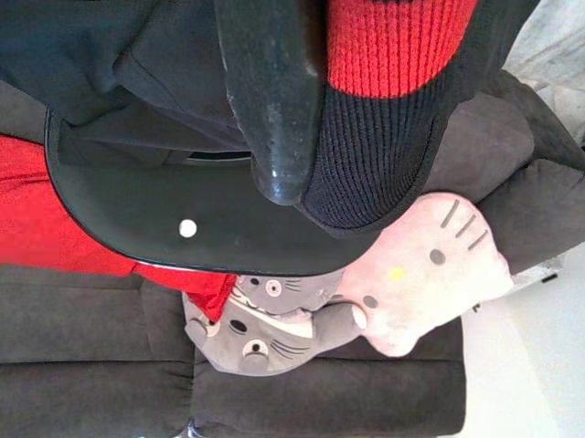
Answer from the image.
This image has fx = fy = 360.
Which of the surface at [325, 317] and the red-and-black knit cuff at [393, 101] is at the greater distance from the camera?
The surface at [325, 317]

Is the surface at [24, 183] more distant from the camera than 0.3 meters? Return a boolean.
True

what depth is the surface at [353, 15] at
About 5.8 centimeters

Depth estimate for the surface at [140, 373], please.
About 89.6 centimeters

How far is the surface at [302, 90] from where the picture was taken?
About 6.7 centimeters

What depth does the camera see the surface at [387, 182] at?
About 7.3 centimeters

